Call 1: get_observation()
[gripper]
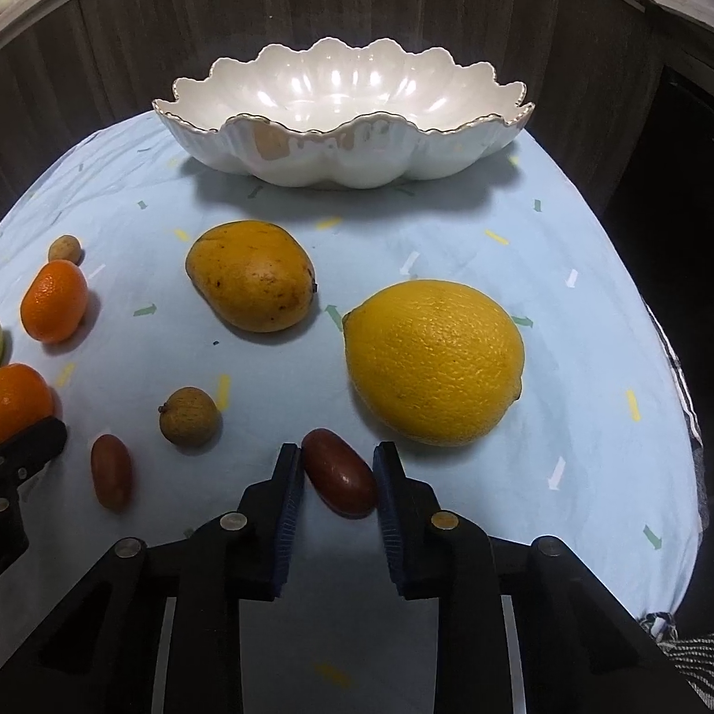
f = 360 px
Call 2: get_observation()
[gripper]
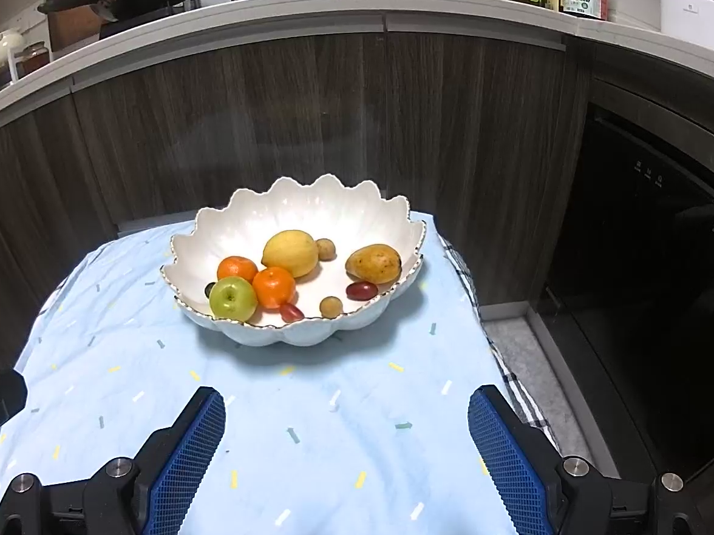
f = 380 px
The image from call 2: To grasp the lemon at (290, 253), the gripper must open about 0.062 m.
